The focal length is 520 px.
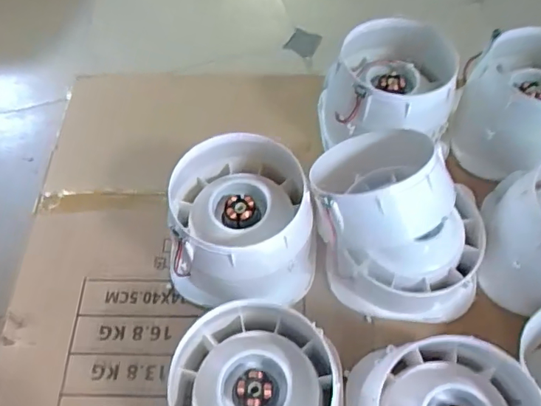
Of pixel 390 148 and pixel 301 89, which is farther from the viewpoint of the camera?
pixel 301 89

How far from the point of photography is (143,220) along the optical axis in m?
0.521

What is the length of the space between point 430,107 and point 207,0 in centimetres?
116.5

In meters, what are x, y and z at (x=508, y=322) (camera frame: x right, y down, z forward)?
(0.207, 0.104, 0.450)

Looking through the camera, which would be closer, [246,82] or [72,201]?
[72,201]

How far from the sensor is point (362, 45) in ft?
1.789

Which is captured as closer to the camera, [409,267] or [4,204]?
[409,267]

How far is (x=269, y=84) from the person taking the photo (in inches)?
23.44

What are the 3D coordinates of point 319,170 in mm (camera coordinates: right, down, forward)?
(50, -33, 528)

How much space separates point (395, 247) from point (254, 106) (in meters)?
0.248

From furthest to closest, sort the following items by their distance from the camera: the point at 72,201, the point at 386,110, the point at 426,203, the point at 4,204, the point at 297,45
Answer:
the point at 297,45
the point at 4,204
the point at 72,201
the point at 386,110
the point at 426,203

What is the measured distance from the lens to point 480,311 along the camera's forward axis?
1.517 ft

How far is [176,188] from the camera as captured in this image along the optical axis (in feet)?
1.530

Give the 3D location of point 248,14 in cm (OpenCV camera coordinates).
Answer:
(-6.3, -54.1, 148.7)

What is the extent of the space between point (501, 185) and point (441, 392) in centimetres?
21.9

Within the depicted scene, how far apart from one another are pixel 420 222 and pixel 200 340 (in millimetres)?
202

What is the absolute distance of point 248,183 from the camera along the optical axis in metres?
0.458

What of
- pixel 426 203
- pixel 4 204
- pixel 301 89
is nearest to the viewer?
pixel 426 203

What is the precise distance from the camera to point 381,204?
415 mm

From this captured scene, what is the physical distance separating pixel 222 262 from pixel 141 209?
0.153m

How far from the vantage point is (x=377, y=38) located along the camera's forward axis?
0.543 m

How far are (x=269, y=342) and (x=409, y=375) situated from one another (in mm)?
110

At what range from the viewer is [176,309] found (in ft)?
1.543
